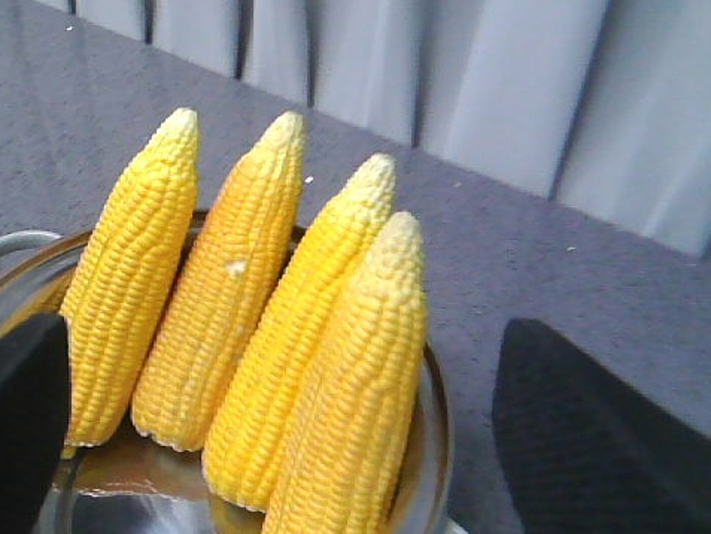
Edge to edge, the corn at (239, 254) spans 1.8 in.
